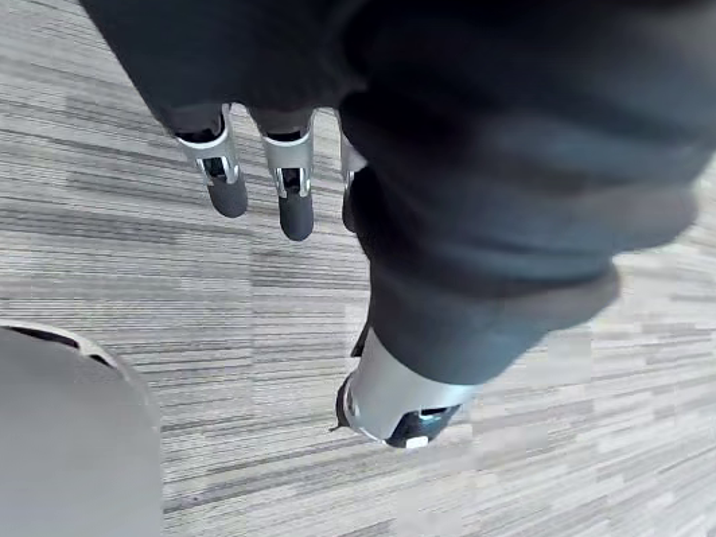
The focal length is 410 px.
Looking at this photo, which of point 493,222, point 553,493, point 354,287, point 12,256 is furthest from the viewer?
point 553,493

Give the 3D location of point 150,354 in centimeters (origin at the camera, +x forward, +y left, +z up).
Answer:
(53.4, 27.8, -11.6)

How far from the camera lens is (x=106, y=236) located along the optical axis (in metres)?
0.528

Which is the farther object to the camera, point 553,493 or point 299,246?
point 553,493

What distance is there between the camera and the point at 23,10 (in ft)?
1.695

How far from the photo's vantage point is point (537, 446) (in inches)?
37.37

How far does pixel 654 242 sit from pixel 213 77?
0.093 meters

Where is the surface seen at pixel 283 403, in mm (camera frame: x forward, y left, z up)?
(627, 117, -212)

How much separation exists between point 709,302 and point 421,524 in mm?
1553

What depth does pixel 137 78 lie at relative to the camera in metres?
0.083

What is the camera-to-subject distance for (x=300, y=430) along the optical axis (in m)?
0.637

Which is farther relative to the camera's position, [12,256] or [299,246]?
[299,246]

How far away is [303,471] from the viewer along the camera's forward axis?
63.1 centimetres

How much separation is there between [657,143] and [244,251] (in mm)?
606

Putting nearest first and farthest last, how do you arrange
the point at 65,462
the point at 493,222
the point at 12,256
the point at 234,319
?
the point at 493,222 < the point at 65,462 < the point at 12,256 < the point at 234,319

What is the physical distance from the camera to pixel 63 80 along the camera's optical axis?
529mm

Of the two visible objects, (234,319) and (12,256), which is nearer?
(12,256)

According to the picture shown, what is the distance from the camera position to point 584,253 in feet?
0.273

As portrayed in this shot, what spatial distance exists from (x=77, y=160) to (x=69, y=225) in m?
0.086

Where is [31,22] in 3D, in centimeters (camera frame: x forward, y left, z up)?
(52.0, 41.4, 31.2)

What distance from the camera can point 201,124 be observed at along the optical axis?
107mm

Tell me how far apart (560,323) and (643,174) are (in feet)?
0.132

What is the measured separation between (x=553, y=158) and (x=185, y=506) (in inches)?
24.97
